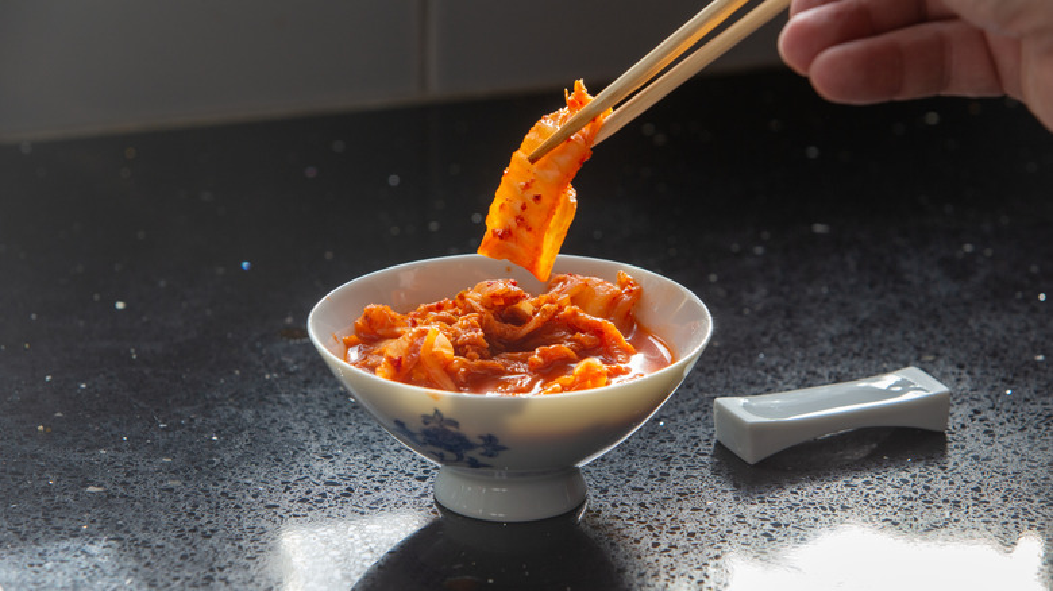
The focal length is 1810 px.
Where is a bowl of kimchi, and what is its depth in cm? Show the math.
Pixel: (502, 421)
Endpoints: (332, 373), (668, 393)
Size in the image = √((668 - 332)² + (393 - 373)²) = 337 px
Actual size ≈ 8.4 cm
Distance from the camera = focal length · actual size / size in the image = 1810 · 8.4 / 337 = 45.1 cm
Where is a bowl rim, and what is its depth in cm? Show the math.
Pixel: (497, 396)
Endpoints: (307, 327), (712, 331)
Size in the image = √((712 - 307)² + (331 - 327)²) = 405 px
Actual size ≈ 10.1 cm
Distance from the camera = focal length · actual size / size in the image = 1810 · 10.1 / 405 = 45.1 cm
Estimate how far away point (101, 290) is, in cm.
61.6
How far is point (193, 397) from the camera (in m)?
0.539
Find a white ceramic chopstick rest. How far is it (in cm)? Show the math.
Pixel: (829, 410)
Endpoints: (716, 429), (948, 394)
Size in the image = √((948 - 716)² + (429 - 394)²) = 235 px
Actual size ≈ 6.6 cm
Distance from the camera = focal length · actual size / size in the image = 1810 · 6.6 / 235 = 50.8 cm
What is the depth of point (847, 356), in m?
0.576
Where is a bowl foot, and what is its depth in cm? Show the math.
Pixel: (509, 493)
Endpoints: (435, 491), (583, 494)
Size in the image = √((583 - 435)² + (494 - 491)²) = 148 px
Actual size ≈ 3.9 cm
Distance from the camera = focal length · actual size / size in the image = 1810 · 3.9 / 148 = 47.7 cm
